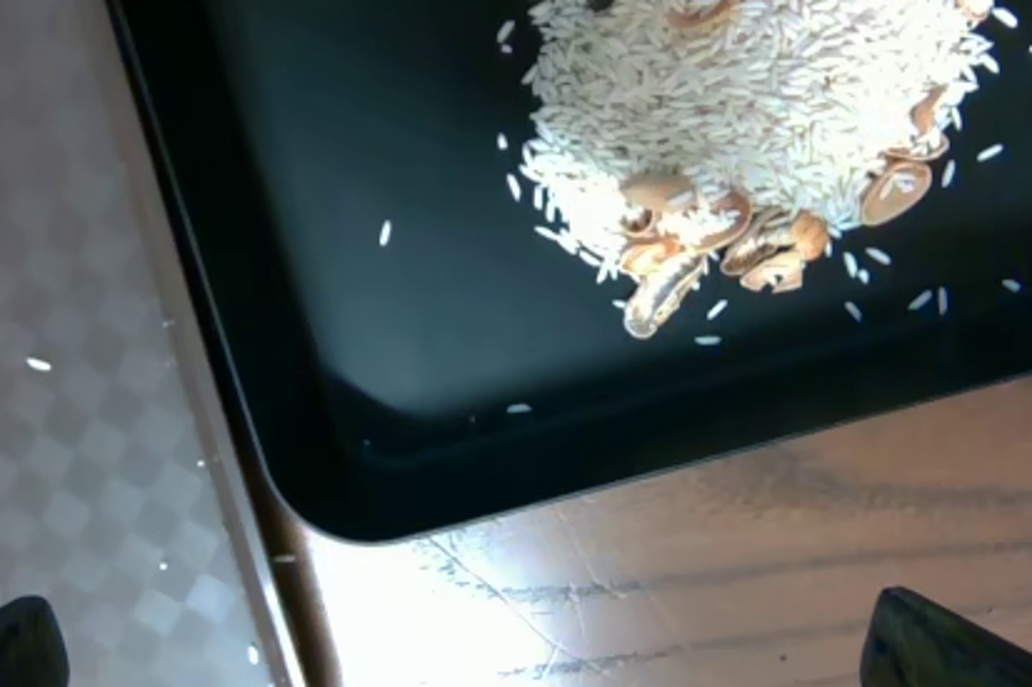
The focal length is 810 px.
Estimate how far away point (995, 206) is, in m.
0.212
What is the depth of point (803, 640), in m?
0.235
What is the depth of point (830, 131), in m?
0.208
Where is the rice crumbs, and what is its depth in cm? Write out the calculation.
Position in the image: (753, 73)
Edges: (535, 131), (943, 131)
Size in pixels = 943 − 535 = 408 px
Actual size ≈ 10.5 cm
Depth = focal length × actual size ÷ size in pixels = 810 × 10.5 ÷ 408 = 20.8 cm
